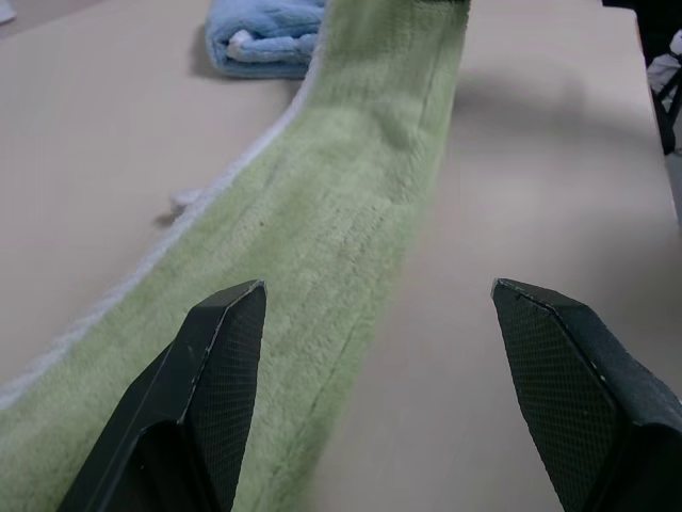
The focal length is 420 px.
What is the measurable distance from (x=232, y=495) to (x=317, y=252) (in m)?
0.141

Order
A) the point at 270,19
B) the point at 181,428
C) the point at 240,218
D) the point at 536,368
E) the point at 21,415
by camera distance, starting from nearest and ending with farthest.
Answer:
1. the point at 181,428
2. the point at 536,368
3. the point at 21,415
4. the point at 240,218
5. the point at 270,19

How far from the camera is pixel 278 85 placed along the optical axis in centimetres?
34.0

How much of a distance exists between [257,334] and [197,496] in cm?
3.9

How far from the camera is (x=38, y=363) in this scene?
0.528 ft

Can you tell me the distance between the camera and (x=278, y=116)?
0.993 ft

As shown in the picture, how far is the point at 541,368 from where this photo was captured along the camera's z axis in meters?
0.079

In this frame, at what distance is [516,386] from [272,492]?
0.084 m

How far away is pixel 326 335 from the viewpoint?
0.565ft

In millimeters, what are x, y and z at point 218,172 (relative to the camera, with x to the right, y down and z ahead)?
(-74, -52, 254)

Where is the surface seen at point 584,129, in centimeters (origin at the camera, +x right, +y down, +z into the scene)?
(17.5, -9.3, 30.0)

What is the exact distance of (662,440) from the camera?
2.17 inches

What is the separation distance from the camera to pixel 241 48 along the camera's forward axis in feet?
1.076

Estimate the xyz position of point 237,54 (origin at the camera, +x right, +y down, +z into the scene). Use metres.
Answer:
(-0.083, -0.161, 0.330)

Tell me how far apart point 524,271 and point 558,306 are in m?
0.138

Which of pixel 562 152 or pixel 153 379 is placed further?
pixel 562 152

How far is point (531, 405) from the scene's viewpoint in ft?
0.280

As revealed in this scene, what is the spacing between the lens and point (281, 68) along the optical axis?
1.127 feet

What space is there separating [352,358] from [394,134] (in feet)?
0.497

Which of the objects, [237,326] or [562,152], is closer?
[237,326]

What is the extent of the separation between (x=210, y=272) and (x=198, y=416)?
142 mm

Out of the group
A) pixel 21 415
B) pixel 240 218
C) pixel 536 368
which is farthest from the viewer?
pixel 240 218

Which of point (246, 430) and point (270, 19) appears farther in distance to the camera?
point (270, 19)
